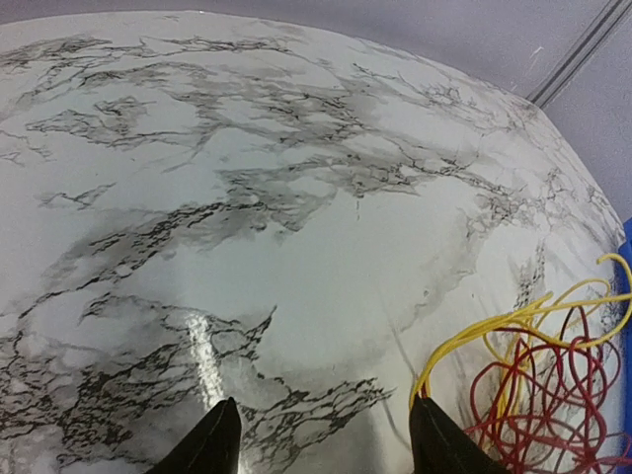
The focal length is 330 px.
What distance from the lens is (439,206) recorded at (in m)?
0.199

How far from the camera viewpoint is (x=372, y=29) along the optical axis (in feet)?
1.128

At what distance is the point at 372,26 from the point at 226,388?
1.321ft

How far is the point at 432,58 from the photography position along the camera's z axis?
410 mm

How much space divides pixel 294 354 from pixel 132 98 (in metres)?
0.162

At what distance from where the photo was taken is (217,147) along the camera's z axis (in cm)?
15.9

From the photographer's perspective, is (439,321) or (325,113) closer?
(439,321)

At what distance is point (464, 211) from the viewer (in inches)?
8.20

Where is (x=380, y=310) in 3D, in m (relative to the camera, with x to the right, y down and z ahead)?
(0.026, 0.029, 0.144)

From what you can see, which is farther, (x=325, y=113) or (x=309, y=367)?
(x=325, y=113)

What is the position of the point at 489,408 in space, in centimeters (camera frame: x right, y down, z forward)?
(8.2, 8.0, 13.6)

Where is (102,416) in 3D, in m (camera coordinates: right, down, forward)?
(-0.072, 0.056, 0.082)

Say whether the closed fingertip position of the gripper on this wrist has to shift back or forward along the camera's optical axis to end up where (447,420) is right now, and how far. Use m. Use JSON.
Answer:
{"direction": "back", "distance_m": 0.018}

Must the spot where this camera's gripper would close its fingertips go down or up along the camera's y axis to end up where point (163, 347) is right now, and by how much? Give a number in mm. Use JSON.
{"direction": "up", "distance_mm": 17}

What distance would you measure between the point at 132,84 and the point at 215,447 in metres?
0.193

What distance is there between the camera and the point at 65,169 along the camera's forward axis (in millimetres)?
120

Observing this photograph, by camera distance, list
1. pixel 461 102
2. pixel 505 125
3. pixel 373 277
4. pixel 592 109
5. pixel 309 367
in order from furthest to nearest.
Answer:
pixel 592 109, pixel 505 125, pixel 461 102, pixel 373 277, pixel 309 367

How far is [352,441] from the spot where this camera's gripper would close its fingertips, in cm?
2.7

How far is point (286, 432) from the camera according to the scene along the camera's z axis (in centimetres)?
10.3

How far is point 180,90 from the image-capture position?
0.172 metres

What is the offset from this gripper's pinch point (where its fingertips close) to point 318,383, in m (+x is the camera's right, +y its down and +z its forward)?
(-0.002, -0.001, 0.024)

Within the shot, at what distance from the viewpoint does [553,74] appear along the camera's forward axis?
0.487m

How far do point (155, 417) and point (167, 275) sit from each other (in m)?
0.053

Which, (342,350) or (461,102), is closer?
(342,350)

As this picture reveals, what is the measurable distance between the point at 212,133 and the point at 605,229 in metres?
0.473

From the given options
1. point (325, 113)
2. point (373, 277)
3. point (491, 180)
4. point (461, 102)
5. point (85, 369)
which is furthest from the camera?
point (461, 102)

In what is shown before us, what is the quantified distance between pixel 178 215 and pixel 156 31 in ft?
0.595
